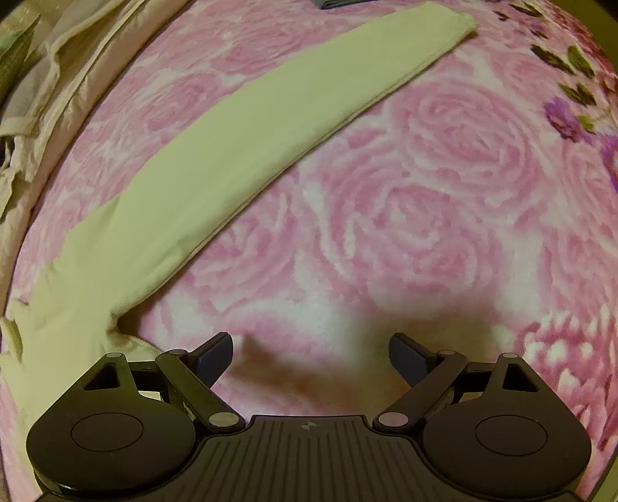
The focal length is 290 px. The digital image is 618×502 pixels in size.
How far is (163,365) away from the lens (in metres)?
0.083

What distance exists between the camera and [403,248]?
0.170 meters

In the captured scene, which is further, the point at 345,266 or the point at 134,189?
the point at 134,189

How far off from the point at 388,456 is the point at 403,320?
120mm

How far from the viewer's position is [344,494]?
38 millimetres

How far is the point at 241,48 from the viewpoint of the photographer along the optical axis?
0.264 meters

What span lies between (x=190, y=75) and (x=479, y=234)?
0.348m

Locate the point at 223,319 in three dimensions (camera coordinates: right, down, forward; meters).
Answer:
(-0.056, 0.034, 0.185)

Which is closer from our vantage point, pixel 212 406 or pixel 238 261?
pixel 212 406

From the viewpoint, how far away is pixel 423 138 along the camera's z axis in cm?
18.4

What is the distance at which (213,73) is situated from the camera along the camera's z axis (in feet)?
0.858

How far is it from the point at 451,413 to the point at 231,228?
0.589 ft

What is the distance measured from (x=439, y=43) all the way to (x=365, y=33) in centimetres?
7.8

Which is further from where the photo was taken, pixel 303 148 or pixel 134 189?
pixel 134 189

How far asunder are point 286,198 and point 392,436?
16.8 centimetres

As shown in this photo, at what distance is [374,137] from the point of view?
0.193 meters

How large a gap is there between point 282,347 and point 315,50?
0.913ft

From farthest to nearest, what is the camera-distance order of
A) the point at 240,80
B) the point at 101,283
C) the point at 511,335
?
the point at 240,80
the point at 101,283
the point at 511,335

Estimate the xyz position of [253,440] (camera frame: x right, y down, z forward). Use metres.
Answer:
(-0.011, 0.036, 0.052)

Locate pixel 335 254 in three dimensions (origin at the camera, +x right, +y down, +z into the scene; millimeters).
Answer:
(17, -9, 178)

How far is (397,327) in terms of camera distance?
16.0cm

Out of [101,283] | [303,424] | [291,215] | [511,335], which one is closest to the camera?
[303,424]

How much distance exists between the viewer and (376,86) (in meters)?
0.202
